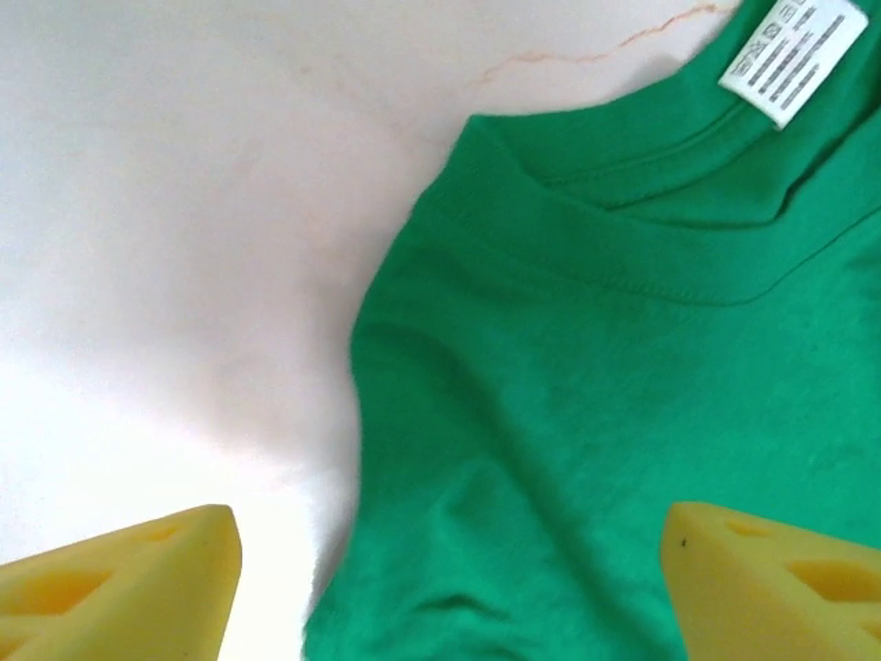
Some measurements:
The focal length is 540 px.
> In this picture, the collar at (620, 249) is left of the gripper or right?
Right.
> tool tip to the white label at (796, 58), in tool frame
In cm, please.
Right 9.2 centimeters, up 7.5 centimeters, forward 9.1 centimeters.
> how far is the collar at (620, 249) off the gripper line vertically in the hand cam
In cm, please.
Up 3.1 centimeters.
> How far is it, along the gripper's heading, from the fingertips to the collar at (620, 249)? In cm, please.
Roughly 6.3 centimeters.
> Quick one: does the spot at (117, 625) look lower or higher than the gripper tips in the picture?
Lower.
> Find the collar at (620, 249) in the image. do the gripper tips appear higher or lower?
Lower.
